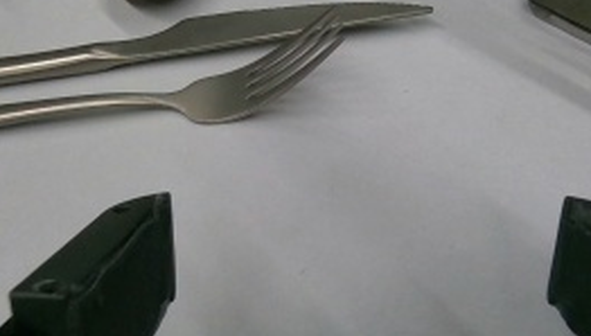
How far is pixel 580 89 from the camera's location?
162mm

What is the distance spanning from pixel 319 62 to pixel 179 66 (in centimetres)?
5.7

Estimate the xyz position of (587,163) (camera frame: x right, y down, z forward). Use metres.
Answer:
(0.088, -0.001, 0.144)

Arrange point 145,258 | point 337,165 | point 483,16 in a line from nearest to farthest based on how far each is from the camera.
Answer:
point 145,258 < point 337,165 < point 483,16

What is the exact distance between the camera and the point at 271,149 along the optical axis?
0.16 metres

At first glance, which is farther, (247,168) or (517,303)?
(247,168)

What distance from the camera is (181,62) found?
0.613 ft

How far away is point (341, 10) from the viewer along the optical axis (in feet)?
0.61

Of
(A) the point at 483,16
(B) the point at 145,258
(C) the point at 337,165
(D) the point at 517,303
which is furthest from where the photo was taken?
(A) the point at 483,16

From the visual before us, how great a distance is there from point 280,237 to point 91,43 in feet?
0.37

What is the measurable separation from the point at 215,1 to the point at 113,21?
0.140ft

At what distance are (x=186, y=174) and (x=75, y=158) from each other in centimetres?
3.9

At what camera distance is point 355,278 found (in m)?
0.13

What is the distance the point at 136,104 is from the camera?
17.2 centimetres

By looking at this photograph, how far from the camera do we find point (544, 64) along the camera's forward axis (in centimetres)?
17.1

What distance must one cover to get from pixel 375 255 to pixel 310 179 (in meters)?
0.03

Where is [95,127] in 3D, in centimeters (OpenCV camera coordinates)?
(-6.8, -1.4, 17.0)

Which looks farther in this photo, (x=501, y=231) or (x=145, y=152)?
(x=145, y=152)

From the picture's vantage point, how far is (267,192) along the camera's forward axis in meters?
0.15

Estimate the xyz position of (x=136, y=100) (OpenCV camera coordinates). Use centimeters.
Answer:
(-5.5, -2.3, 17.1)

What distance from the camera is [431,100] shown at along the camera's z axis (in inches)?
6.48

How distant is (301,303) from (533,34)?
13.3 cm

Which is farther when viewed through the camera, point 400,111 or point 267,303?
point 400,111
